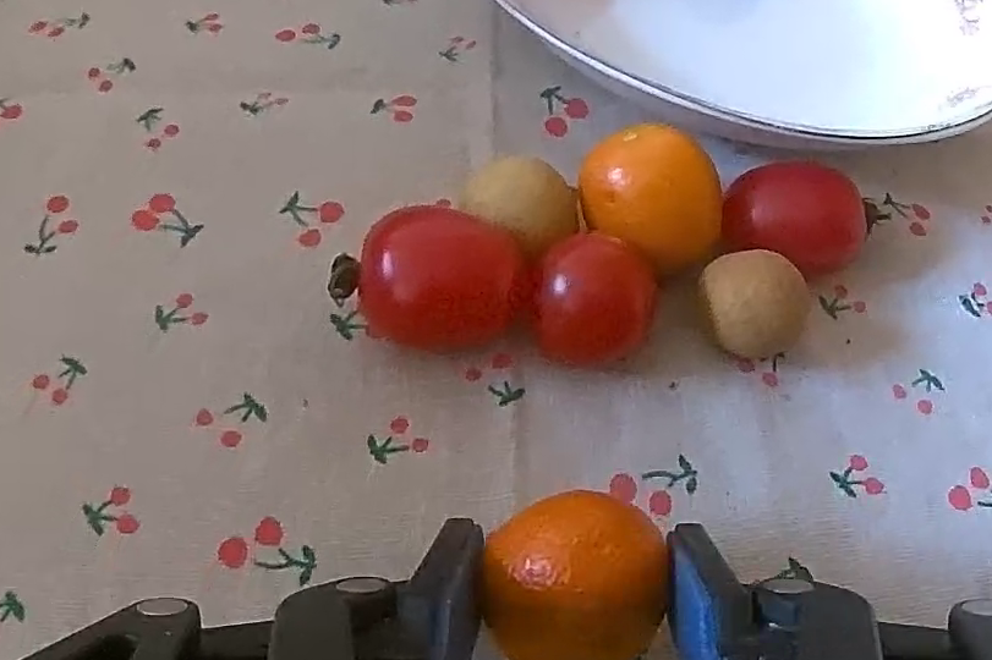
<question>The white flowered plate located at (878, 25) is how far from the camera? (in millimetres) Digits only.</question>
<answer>288</answer>
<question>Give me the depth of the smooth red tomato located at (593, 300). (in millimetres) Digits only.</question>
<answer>188</answer>
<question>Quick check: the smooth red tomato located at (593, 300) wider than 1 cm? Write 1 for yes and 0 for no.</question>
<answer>1</answer>
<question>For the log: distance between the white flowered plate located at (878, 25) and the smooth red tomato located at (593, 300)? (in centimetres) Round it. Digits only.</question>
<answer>17</answer>
